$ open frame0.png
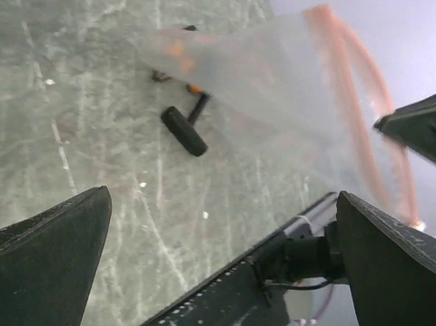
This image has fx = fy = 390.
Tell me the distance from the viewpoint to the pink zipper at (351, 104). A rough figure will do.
10 inches.
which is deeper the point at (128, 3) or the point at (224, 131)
The point at (224, 131).
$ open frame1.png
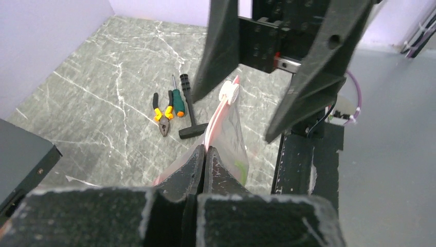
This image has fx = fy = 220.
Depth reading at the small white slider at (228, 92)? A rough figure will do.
6 inches.
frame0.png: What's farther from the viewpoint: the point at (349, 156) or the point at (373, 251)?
The point at (349, 156).
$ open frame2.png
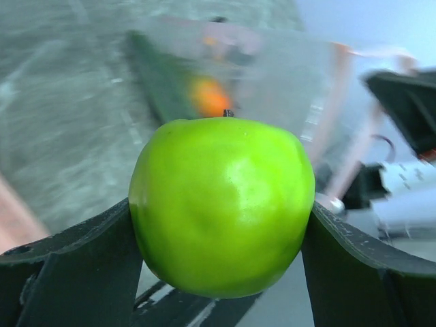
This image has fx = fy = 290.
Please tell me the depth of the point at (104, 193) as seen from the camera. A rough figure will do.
14 inches.
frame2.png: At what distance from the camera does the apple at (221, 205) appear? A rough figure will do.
4 inches.
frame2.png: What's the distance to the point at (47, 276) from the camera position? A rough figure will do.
3 inches.
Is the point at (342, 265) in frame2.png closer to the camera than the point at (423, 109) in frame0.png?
Yes.
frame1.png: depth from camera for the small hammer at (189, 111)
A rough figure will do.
22 inches.
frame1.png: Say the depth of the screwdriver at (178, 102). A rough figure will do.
22 inches.
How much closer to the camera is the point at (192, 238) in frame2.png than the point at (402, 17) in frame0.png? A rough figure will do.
25 inches.
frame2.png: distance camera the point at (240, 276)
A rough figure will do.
4 inches.
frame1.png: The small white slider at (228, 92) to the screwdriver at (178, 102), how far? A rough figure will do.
16 inches.
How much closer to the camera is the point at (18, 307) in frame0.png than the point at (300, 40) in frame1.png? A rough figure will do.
4 inches.
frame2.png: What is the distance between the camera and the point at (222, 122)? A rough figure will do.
4 inches.
